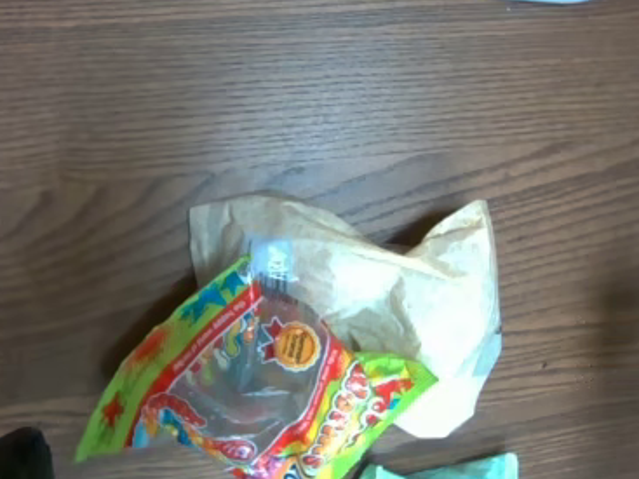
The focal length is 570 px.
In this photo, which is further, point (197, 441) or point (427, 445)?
point (427, 445)

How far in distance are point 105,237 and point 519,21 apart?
0.976 feet

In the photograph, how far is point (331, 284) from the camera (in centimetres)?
31.5

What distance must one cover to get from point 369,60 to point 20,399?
295mm

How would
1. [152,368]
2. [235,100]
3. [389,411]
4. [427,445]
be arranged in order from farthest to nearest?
[427,445] → [235,100] → [389,411] → [152,368]

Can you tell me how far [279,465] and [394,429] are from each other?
0.097 m

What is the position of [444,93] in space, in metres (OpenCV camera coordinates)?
(0.082, -0.095, 0.368)

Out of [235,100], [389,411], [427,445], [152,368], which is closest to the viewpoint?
[152,368]

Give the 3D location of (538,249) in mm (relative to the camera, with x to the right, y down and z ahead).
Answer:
(152, 7, 386)

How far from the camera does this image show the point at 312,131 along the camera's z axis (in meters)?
0.355

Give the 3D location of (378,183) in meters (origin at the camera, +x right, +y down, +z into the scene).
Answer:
(0.038, -0.036, 0.364)

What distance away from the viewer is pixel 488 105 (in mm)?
373

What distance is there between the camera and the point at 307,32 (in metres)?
0.351

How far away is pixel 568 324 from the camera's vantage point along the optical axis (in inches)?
15.52

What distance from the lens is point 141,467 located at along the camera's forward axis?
35.1cm

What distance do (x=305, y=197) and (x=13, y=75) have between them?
0.179 metres

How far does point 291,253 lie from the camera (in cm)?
31.2

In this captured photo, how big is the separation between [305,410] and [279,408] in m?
0.014

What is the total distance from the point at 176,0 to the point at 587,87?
274 millimetres

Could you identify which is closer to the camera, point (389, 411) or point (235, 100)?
point (389, 411)

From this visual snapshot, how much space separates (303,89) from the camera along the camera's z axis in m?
0.353

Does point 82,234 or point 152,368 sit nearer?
point 152,368

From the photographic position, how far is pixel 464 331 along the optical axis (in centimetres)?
32.8
